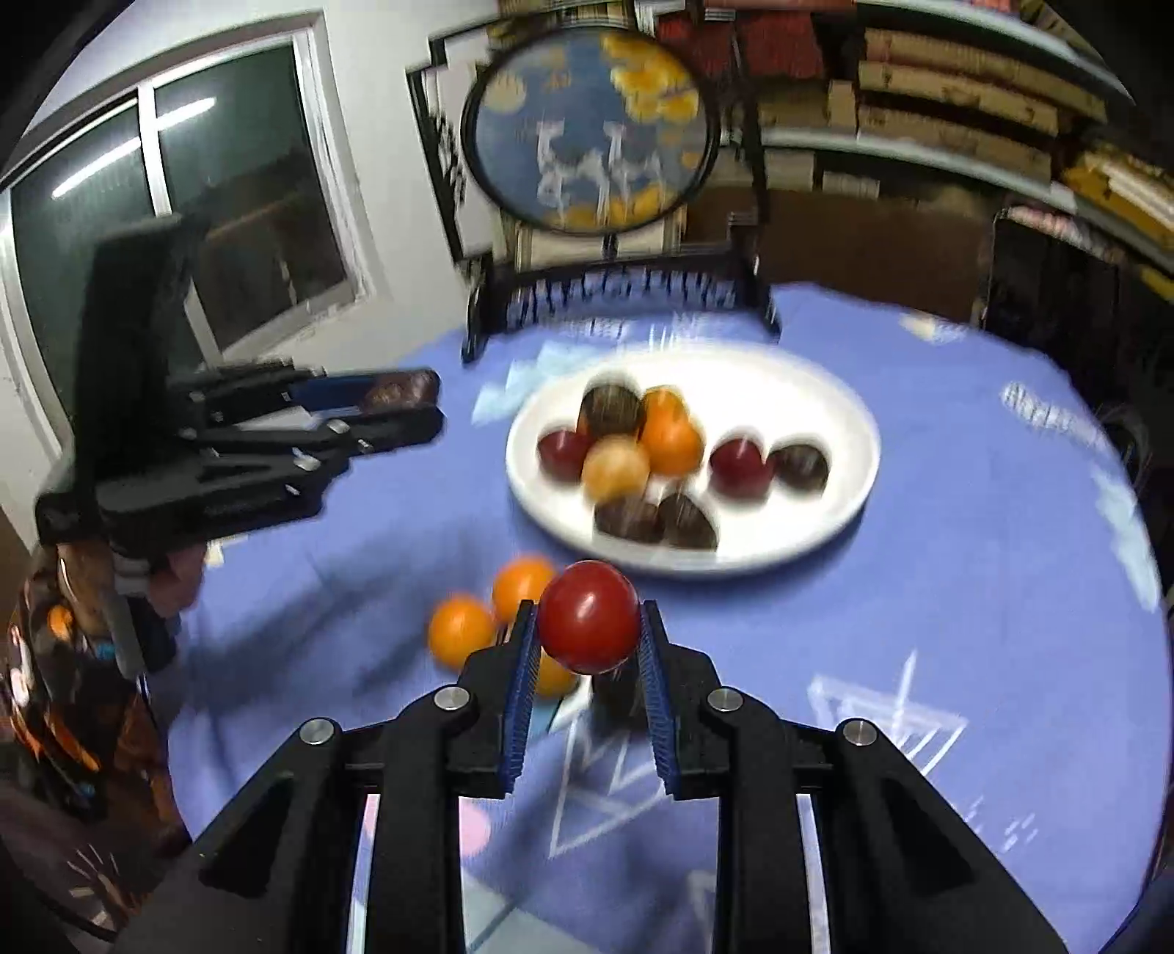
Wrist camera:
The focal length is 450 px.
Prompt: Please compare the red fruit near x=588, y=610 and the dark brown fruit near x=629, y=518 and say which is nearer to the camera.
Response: the red fruit

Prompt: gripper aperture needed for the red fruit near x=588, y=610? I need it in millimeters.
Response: 26 millimeters

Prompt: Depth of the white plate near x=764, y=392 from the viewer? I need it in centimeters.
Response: 35.3 centimeters

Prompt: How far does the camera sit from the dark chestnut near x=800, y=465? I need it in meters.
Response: 0.258 meters

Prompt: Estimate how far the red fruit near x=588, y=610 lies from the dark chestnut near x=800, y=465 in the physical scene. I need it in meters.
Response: 0.205 meters

